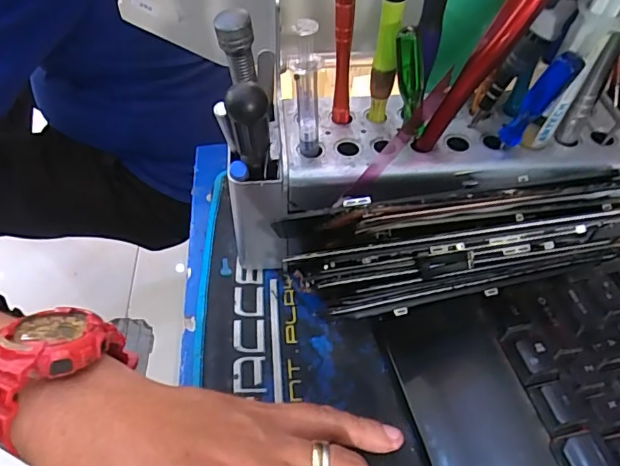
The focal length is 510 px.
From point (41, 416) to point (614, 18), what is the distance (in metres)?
0.302

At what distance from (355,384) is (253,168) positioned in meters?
0.134

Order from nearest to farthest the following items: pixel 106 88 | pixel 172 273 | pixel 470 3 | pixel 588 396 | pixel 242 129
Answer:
pixel 242 129, pixel 588 396, pixel 470 3, pixel 106 88, pixel 172 273

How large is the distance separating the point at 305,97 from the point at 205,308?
146 millimetres

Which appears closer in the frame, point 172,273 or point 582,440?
point 582,440

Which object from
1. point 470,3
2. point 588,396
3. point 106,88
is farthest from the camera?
point 106,88

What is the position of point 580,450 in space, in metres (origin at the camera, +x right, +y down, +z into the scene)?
(0.124, 0.100, 0.241)

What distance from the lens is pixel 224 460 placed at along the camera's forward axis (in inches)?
8.15

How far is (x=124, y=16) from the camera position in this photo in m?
0.369

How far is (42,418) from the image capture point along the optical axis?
0.212 meters

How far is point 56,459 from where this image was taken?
204mm

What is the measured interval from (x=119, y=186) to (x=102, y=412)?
24.60 inches

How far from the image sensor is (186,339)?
0.307 metres

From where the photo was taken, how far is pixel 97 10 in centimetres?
61.9

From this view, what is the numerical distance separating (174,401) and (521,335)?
0.182m

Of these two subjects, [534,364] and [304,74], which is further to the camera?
[534,364]

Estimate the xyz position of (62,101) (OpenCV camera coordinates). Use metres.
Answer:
(-0.379, -0.202, 0.760)

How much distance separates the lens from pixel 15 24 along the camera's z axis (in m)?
0.624

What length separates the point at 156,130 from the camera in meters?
0.772

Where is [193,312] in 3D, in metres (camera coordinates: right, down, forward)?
(-0.074, 0.050, 0.318)

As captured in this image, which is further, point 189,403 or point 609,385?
point 609,385

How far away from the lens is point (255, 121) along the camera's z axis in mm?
220

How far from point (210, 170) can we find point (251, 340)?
0.154 metres
